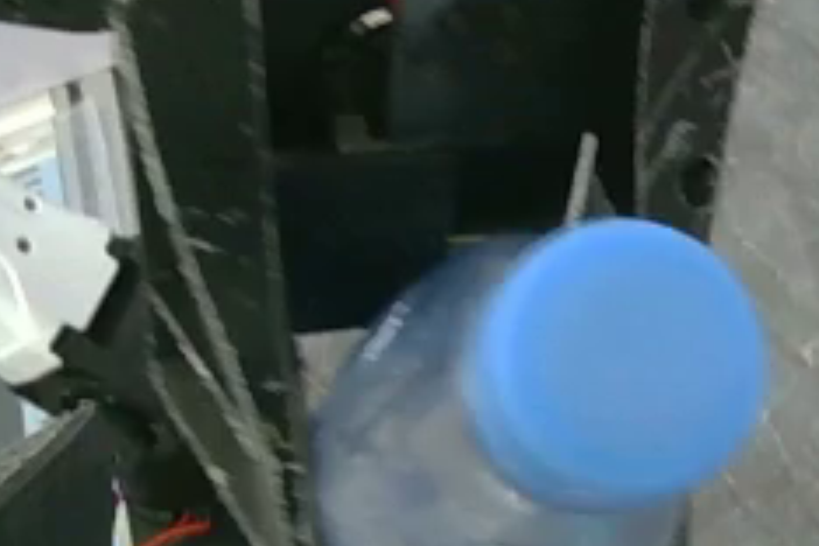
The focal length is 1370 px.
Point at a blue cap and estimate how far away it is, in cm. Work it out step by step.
Location: (614, 379)
Endpoints: (467, 365), (764, 365)
Size in pixels = 764 - 467 = 297 px
Physical size ≈ 3.3 cm
Depth = focal length × physical size / size in pixels = 1370 × 3.3 / 297 = 15.2 cm
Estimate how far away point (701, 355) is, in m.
0.152
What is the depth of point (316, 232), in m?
0.267
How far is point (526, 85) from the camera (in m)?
0.251
